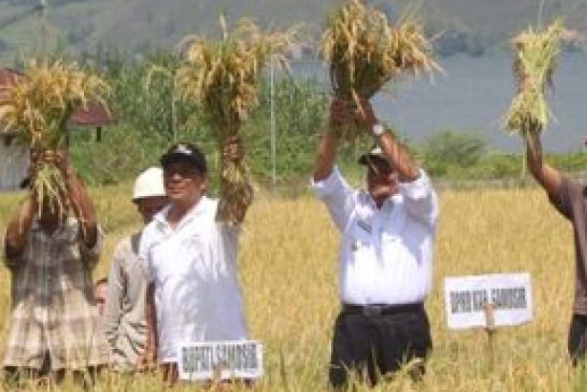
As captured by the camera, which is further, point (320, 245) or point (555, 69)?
point (320, 245)

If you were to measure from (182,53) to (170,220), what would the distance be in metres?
0.80

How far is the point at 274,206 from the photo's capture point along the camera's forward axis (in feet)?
102

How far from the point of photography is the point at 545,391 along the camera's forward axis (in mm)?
7298

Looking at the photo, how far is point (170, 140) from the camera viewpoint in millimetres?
55410

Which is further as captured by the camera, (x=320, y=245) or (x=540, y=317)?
(x=320, y=245)

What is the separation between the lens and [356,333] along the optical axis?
341 inches

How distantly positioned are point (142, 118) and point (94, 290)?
4799 centimetres

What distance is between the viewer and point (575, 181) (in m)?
9.00

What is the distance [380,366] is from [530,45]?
1.59 m

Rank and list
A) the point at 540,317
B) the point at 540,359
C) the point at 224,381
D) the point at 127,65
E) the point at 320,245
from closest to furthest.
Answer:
1. the point at 224,381
2. the point at 540,359
3. the point at 540,317
4. the point at 320,245
5. the point at 127,65

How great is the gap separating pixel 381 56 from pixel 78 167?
3991cm

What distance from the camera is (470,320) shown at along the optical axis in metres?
9.38

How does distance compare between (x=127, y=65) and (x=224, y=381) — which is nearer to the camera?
(x=224, y=381)

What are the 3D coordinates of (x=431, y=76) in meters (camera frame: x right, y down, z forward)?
(0.60, -0.52, 8.55)

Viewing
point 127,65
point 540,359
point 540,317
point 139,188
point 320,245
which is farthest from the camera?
point 127,65

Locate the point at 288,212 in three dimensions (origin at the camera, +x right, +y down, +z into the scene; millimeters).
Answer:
(-70, 243, 28693)

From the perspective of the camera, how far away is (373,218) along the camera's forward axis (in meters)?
8.70

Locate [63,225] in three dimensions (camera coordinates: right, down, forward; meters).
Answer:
(-1.03, 0.13, 8.81)

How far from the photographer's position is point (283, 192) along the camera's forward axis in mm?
36921

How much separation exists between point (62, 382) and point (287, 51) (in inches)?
70.2

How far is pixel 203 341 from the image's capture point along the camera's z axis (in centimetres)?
835

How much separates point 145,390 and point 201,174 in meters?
1.41
